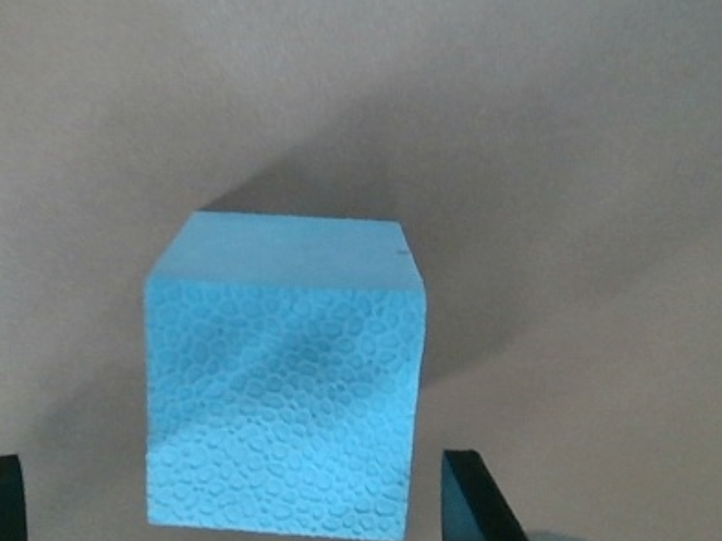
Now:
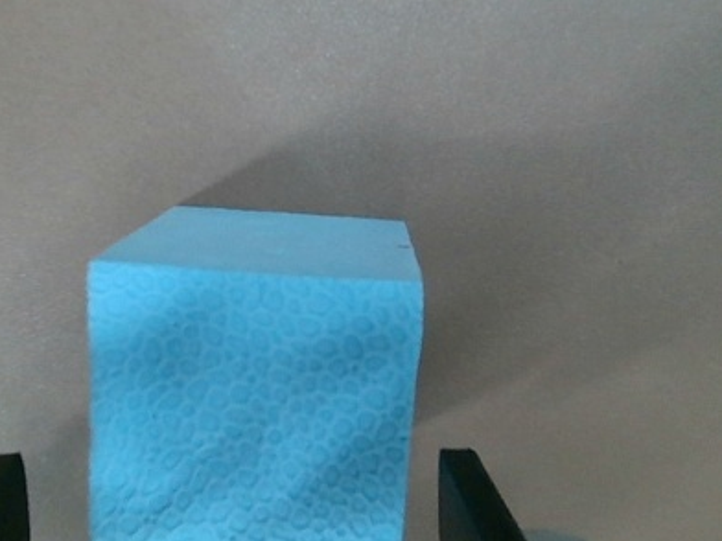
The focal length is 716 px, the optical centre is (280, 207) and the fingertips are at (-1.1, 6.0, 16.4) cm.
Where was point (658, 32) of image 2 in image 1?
[617, 56]
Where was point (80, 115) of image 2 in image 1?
[104, 129]
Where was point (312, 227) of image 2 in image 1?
[320, 230]
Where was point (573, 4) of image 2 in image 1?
[545, 32]
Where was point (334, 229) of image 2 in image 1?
[341, 233]
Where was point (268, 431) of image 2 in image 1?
[297, 413]
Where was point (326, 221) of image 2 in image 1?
[332, 224]
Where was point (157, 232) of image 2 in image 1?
[190, 242]
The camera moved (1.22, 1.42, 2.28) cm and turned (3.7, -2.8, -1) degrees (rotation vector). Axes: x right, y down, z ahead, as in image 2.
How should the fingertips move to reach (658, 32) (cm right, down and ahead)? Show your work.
Same point in image 1: (617, 56)
Lens distortion: small
With the camera's turn undone = (617, 56) rotated by (-3.7, 2.8, 1) degrees = (659, 107)
Parallax in y = 107 - 32 = 75 px
Pixels from centre = 107 - 207 = -100 px
Depth = (focal length * move down - pixels from centre * move ahead) / parallax = (716 * 1.42 - (-100) * 2.28) / 75 = (1016.72 - (-228)) / 75 = 1244.72 / 75 = 16.6 cm
Right of the camera = (x - centre x) * depth / focal length = (658 - 280) * 16.6 / 716 = 8.8 cm
Down from the camera = (y - centre y) * depth / focal length = (32 - 207) * 16.6 / 716 = -4.1 cm
Offset = (right, down, depth) - fingertips = (8.8, -4.1, 16.6) - (-1.1, 6.0, 16.4) = (9.9, -10.1, 0.2) cm
Between the fingers? no
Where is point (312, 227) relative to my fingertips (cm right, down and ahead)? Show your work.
Same point in image 1: (320, 230)
Lens distortion: small
With the camera's turn undone = (320, 230) rotated by (-3.7, 2.8, 1) degrees = (355, 278)
Parallax in y = 278 - 227 = 51 px
Pixels from centre = 278 - 207 = 71 px
Depth = (focal length * move down - pixels from centre * move ahead) / parallax = (716 * 1.42 - 71 * 2.28) / 51 = (1016.72 - 161.88) / 51 = 854.84 / 51 = 16.8 cm
Right of the camera = (x - centre x) * depth / focal length = (312 - 280) * 16.8 / 716 = 0.8 cm
Down from the camera = (y - centre y) * depth / focal length = (227 - 207) * 16.8 / 716 = 0.5 cm
Offset = (right, down, depth) - fingertips = (0.8, 0.5, 16.8) - (-1.1, 6.0, 16.4) = (1.9, -5.5, 0.4) cm
Between the fingers? no
